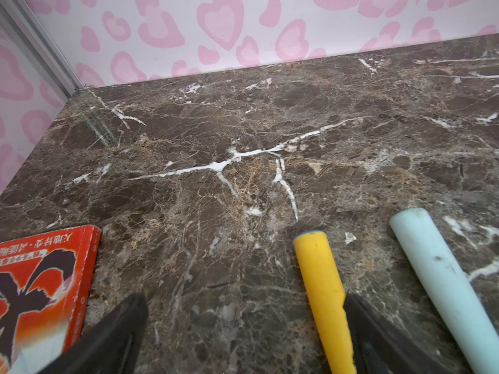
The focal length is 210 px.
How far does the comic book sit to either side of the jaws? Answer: From here, 6.8 in left.
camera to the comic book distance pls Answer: Roughly 6.4 in from the viewpoint.
